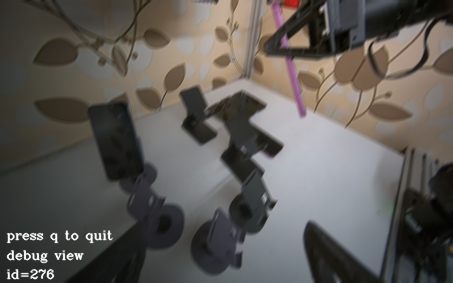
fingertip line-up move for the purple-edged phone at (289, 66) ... right 3.4 inches, up 3.0 inches
